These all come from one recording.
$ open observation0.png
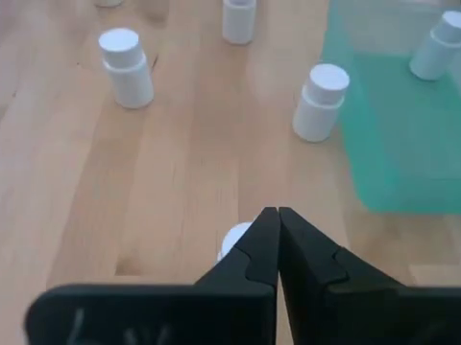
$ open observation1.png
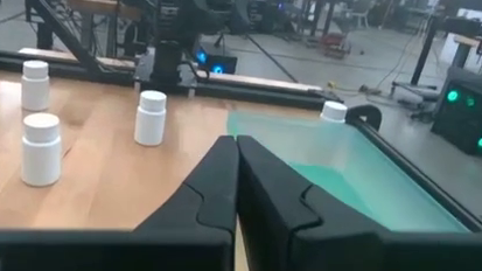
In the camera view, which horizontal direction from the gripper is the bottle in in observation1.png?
Left.
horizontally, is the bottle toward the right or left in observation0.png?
Right.
